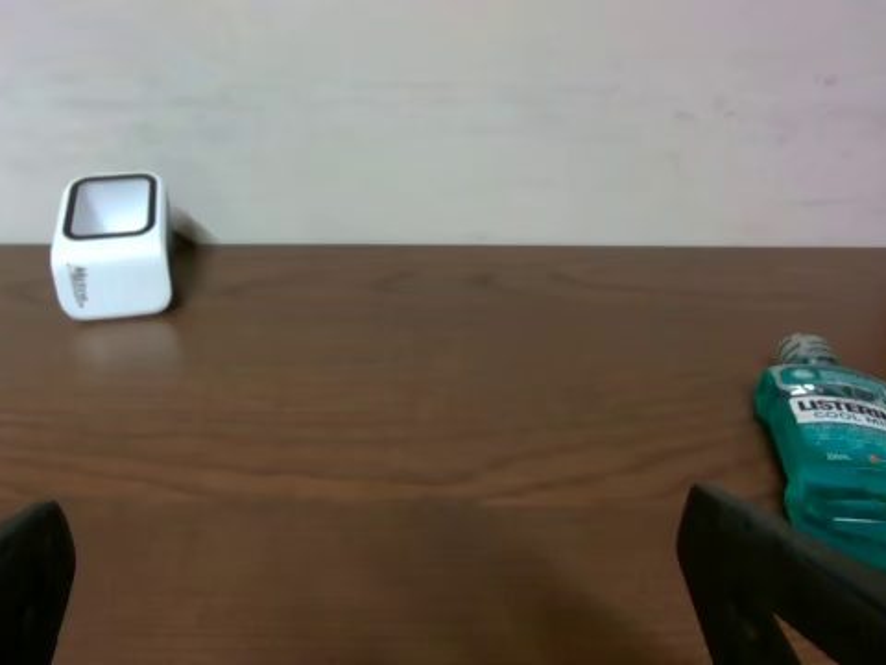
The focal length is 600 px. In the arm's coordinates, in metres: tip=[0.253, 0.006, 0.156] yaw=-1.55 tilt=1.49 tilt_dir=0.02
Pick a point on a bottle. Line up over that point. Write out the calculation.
Bottle: pixel (868, 492)
Spot straight below the gripper: below the image
Error right in the image ≈ 0.236 m
Error up in the image ≈ 0.144 m
Image right, in the arm's axes = (cos(yaw), sin(yaw)) = (cos(-1.55), sin(-1.55)) = (0.021, -1.000)
Image up, in the arm's axes = (-sin(yaw), cos(yaw)) = (1.000, 0.021)
Move = error right · image right + error up · image up = 0.236 · (0.021, -1.000) + 0.144 · (1.000, 0.021) = (0.149, -0.233) m
Target = tip + move = (0.253, 0.006) + (0.149, -0.233) = (0.402, -0.227) m
Distance to move = √(0.149² + (-0.233)²) = 0.277 m
Already lined up (within 0.02 m)? 0.277 ≥ 0.02, so no
